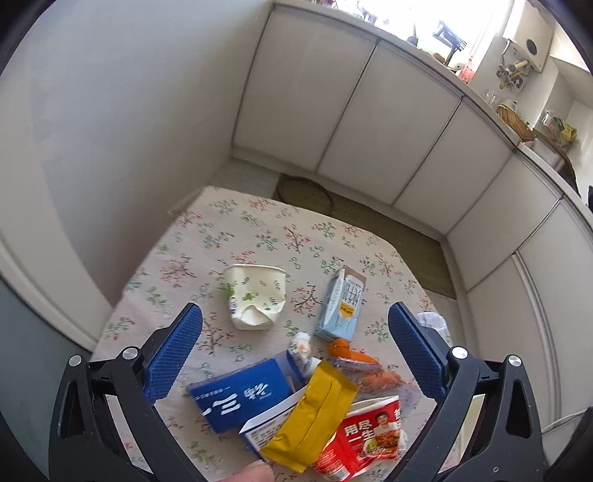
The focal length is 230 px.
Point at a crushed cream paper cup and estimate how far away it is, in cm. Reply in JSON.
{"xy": [256, 288], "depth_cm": 29.2}
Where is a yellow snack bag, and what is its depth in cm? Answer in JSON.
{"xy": [326, 400], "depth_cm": 20.0}
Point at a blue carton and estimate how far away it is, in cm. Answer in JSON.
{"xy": [229, 399], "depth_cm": 18.7}
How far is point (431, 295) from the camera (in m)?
0.817
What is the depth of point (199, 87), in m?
0.448
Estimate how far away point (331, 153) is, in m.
0.892
